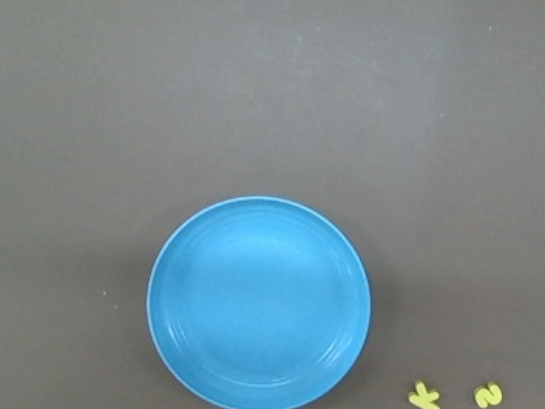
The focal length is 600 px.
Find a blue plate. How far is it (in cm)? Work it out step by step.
Pixel: (258, 294)
Endpoints: (147, 304), (369, 304)
Apparent size = 369 - 147 = 222 px
Actual size ≈ 19.7 cm
Depth = focal length × actual size / apparent size = 600 × 19.7 / 222 = 53.2 cm
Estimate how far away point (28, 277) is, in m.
0.55
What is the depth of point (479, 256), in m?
0.55
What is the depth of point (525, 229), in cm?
54.9
